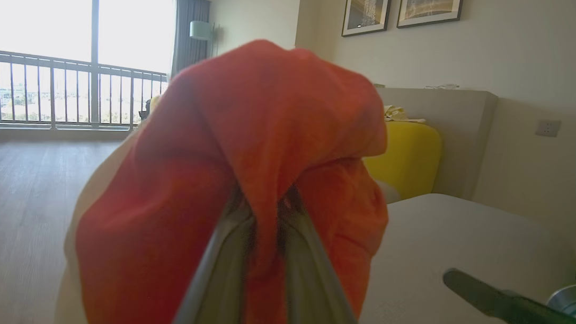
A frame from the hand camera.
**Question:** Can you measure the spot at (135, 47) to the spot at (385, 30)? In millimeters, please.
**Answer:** Just about 2994 millimeters.

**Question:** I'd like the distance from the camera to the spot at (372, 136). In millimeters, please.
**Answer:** I'd estimate 111 millimeters.

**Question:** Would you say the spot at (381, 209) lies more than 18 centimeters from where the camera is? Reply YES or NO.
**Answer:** NO

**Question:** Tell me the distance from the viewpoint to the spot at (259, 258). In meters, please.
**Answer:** Roughly 0.089 meters from the viewpoint.

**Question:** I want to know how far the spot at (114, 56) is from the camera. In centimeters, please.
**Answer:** Its depth is about 302.1 centimeters.

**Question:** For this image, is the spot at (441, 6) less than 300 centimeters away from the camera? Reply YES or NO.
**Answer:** YES

